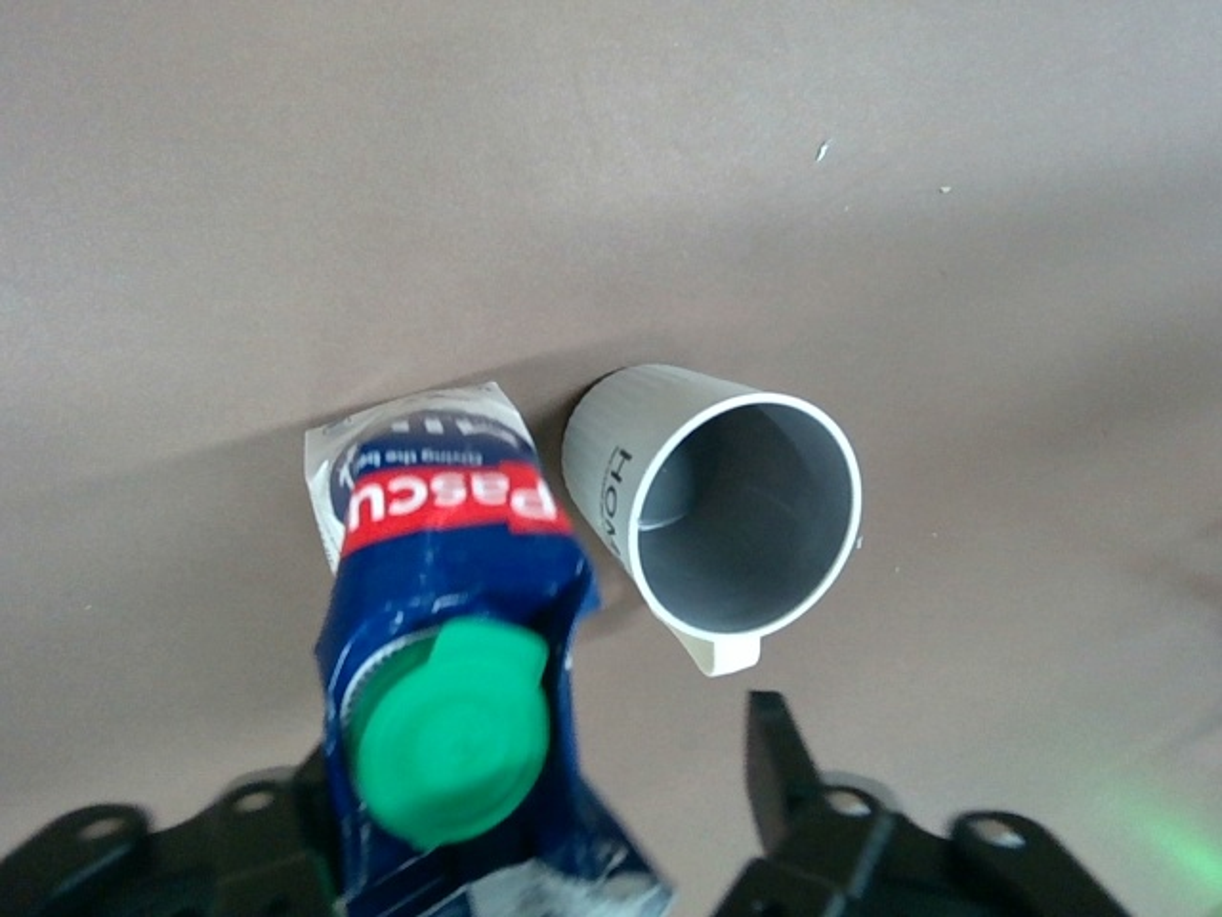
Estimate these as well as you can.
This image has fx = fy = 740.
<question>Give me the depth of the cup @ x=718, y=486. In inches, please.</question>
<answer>12.6</answer>
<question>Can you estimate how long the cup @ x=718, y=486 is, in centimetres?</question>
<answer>11.3</answer>
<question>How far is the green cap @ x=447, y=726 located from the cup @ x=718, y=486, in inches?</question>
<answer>8.6</answer>
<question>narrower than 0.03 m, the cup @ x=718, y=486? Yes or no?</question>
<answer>No.</answer>
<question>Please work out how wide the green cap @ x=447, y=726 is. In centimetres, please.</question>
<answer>3.1</answer>
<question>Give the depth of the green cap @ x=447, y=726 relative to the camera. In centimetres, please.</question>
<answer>11.5</answer>
